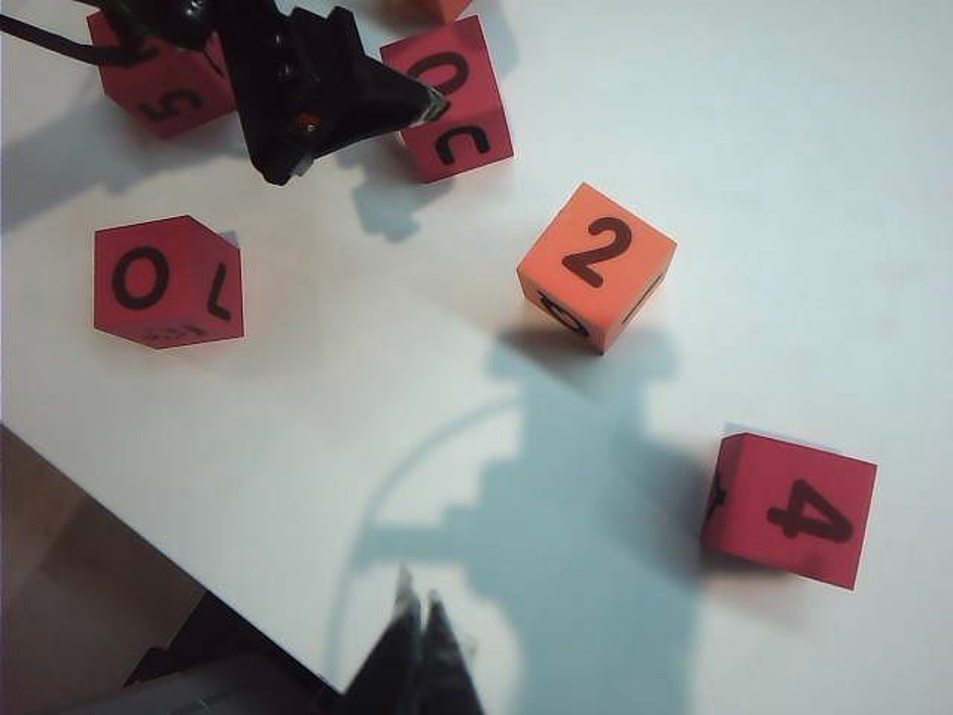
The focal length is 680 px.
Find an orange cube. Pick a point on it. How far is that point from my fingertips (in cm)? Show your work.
Where the fingertips would meet: pixel (421, 619), depth ≈ 9.6 cm
Orange cube: pixel (593, 267), depth ≈ 29.8 cm
Ahead = object depth - fingertip depth = 29.8 - 9.6 = 20.2 cm
Right of the fingertips ≈ 5.7 cm
Down from the fingertips ≈ -7.6 cm
Total distance = sqrt(ahead^2 + right^2 + down^2) = sqrt(20.2^2 + 5.7^2 + (-7.6)^2) = 22.3 cm
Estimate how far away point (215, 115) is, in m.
0.395
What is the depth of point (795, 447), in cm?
27.3
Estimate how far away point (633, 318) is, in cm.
34.2
